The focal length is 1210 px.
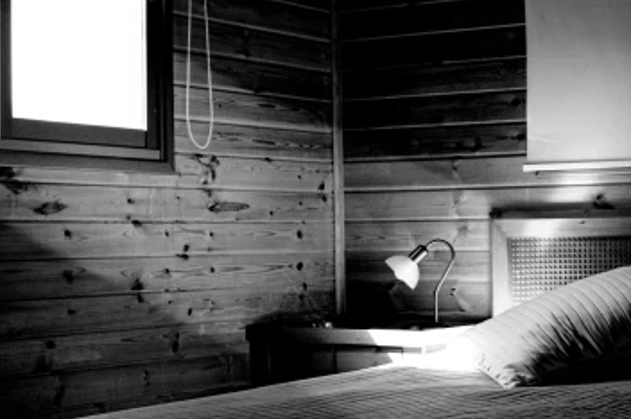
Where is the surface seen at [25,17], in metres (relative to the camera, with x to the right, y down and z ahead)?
(-0.84, -0.56, 3.71)

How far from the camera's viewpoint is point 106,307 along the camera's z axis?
12.6ft

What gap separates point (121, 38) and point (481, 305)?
1.56 m

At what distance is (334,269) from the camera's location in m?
4.74

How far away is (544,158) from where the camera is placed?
13.7 feet

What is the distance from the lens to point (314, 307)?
15.2ft

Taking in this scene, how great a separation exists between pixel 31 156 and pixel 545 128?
1.71m

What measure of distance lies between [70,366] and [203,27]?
4.05ft

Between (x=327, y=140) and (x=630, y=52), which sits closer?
(x=630, y=52)

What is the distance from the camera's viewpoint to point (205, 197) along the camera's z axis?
4.19 m

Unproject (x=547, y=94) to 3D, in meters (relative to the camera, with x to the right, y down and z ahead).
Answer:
(0.81, -0.40, 4.17)

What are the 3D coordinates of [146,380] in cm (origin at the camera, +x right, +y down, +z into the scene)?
(-54, 55, 397)

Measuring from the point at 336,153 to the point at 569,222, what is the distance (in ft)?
3.50

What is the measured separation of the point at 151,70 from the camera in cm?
405

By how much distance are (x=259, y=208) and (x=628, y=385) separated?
1.86 metres

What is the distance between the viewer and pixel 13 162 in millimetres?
3580

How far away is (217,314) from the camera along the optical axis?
13.8 ft

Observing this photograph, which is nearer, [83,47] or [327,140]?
[83,47]

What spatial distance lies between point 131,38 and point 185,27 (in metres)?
0.19

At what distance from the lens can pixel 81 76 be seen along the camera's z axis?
391 centimetres
